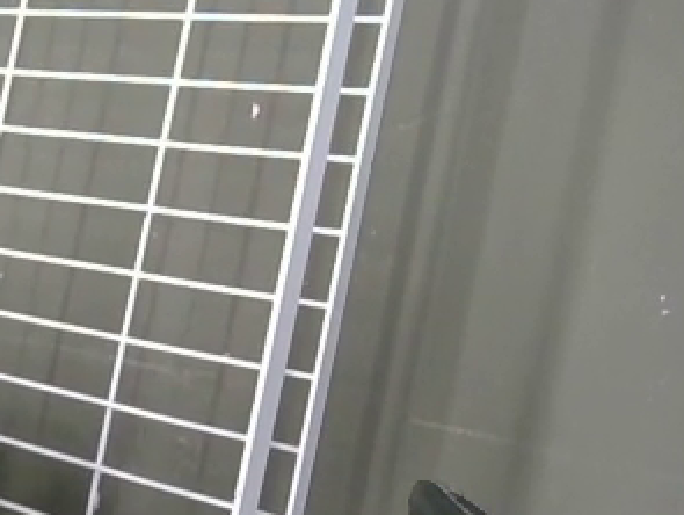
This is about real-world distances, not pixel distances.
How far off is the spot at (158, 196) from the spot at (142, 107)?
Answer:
About 4.4 cm
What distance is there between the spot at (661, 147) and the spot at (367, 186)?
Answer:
About 10.6 cm
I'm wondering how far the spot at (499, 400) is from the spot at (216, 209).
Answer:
About 14.5 cm
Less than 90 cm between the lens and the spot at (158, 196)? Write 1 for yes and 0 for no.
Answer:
1
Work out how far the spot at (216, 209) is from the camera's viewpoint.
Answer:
About 40.1 cm
